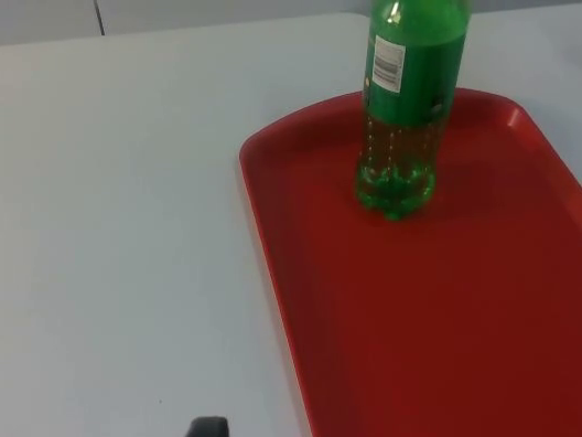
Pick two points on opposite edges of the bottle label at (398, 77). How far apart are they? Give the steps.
True size ≈ 5.9 cm
Edge pixels: (366, 76), (457, 81)
Apparent size = √((457 - 366)² + (81 - 76)²) = 91 px
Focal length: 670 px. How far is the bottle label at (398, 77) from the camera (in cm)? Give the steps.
Distance = focal length · true size / apparent size = 670 · 5.9 / 91 = 43.4 cm
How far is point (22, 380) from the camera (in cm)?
45.7
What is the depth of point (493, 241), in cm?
51.9
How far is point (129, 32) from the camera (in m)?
0.727
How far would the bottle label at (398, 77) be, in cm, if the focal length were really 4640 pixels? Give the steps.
Distance = focal length · true size / apparent size = 4640 · 5.9 / 91 = 300.8 cm
